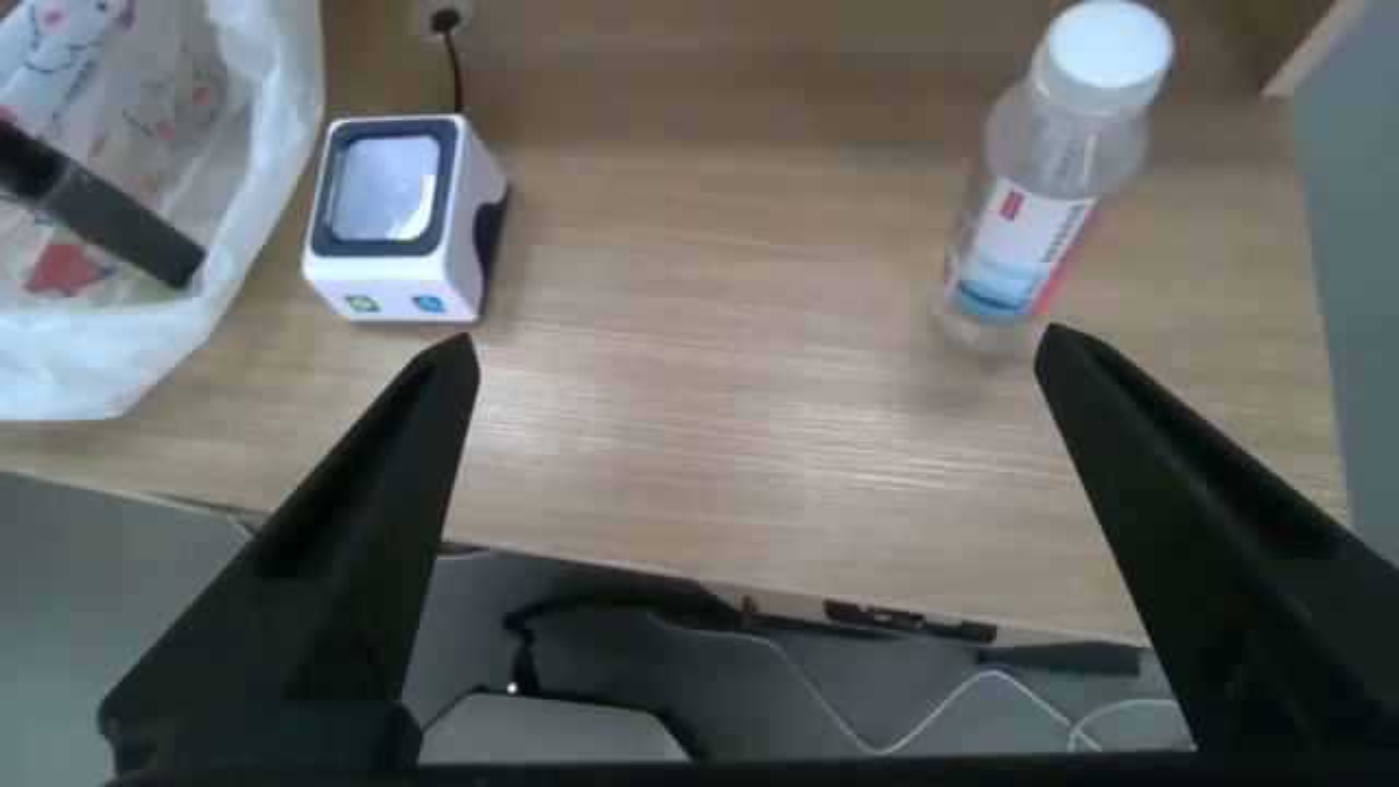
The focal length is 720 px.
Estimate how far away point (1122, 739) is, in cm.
95.0
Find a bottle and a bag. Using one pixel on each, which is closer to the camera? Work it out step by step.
Bottle: pixel (1065, 127), depth ≈ 24.2 cm
Bag: pixel (167, 88), depth ≈ 53.5 cm
Compare the depths: 24.2 < 53.5
Closer to the camera: bottle
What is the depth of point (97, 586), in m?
1.223
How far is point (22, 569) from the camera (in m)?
1.256
